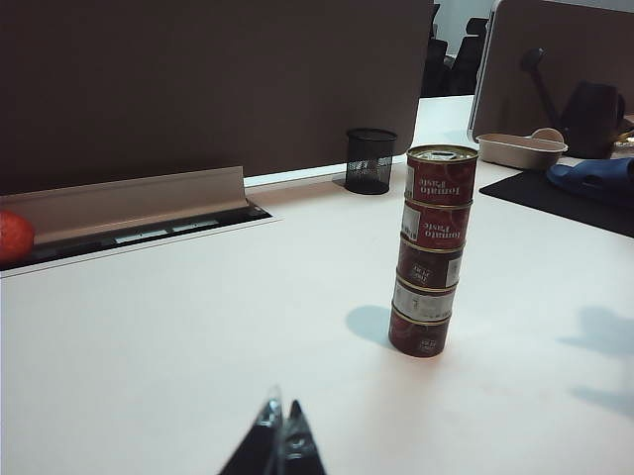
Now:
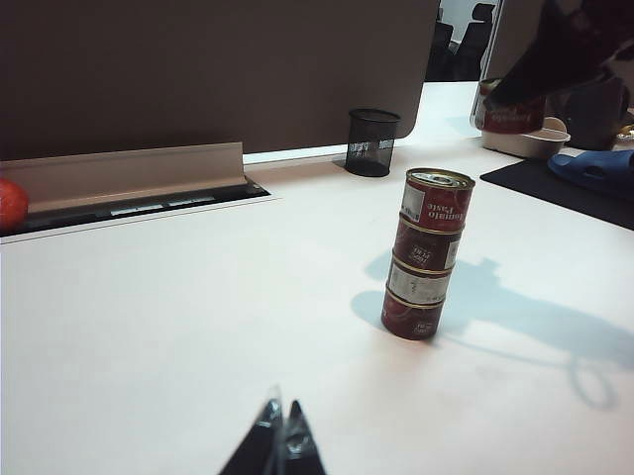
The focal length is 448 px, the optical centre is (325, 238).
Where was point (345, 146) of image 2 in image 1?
[344, 165]
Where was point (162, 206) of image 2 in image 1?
[167, 232]
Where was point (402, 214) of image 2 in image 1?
[402, 233]
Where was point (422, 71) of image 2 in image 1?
[417, 88]
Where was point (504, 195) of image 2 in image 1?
[504, 207]
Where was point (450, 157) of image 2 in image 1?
hidden
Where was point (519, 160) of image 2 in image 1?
[518, 172]
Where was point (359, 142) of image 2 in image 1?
[357, 160]
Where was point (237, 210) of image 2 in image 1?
[239, 233]
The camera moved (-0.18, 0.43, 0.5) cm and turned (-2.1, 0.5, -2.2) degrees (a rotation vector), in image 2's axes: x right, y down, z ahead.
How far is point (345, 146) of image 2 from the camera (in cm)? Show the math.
Same point in image 1: (344, 165)
Lens distortion: small
Without the rotation = (344, 165) rotated by (2.1, -0.5, 2.2) degrees = (343, 149)
Shift in y = 149 - 146 = 3 px, too small to triangulate
Depth by eye ≈ 91.8 cm
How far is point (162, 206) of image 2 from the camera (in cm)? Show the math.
Same point in image 1: (167, 232)
Lens distortion: small
Without the rotation = (167, 232) rotated by (2.1, -0.5, 2.2) degrees = (163, 209)
Shift in y = 209 - 206 = 3 px, too small to triangulate
Depth by eye ≈ 59.9 cm
